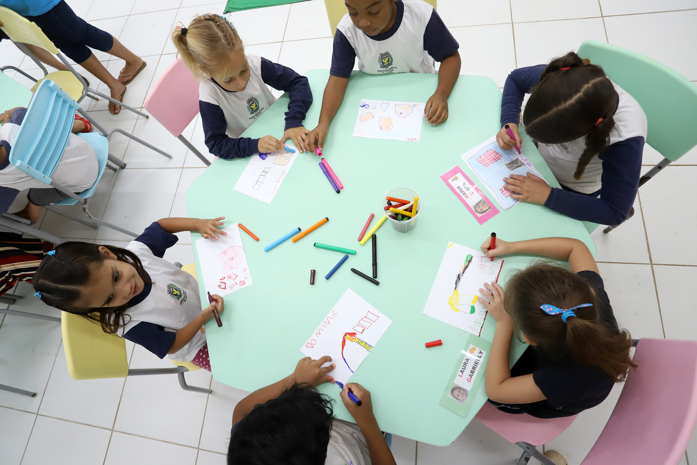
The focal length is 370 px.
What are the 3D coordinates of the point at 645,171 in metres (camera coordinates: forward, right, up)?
(1.91, 1.50, 0.31)

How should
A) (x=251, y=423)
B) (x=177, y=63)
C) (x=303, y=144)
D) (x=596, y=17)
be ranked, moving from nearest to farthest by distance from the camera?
1. (x=251, y=423)
2. (x=303, y=144)
3. (x=177, y=63)
4. (x=596, y=17)

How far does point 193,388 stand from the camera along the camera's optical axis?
1663 mm

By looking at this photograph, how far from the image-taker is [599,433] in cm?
145

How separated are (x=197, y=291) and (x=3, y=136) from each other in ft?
3.88

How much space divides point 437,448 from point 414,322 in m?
0.84

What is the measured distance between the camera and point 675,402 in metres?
0.83

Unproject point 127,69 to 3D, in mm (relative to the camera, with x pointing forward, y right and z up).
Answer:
(2872, -1724, 1273)

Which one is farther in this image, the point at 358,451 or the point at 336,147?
the point at 336,147

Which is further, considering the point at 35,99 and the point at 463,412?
the point at 35,99

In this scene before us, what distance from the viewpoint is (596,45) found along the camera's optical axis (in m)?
1.27

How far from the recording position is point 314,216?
1.23m

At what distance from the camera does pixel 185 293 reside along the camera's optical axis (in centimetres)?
142

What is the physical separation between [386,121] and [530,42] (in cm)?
160

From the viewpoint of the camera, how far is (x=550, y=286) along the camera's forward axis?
0.89 meters

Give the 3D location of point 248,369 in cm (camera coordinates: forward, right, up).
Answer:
(107, -29, -40)

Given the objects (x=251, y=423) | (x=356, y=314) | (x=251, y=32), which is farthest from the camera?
(x=251, y=32)

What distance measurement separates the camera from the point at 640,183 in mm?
1419

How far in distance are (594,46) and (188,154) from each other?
226 cm

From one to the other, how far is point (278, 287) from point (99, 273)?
0.55m

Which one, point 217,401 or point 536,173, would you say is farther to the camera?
point 217,401

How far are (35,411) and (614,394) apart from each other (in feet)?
9.13

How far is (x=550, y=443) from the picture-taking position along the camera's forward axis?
1486mm
